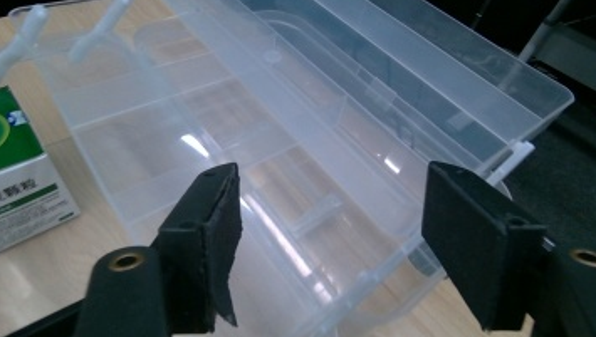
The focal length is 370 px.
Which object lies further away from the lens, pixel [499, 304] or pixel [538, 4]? pixel [538, 4]
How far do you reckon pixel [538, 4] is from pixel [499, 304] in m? 1.88
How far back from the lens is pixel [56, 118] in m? 0.37
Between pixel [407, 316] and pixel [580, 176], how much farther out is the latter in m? 1.11
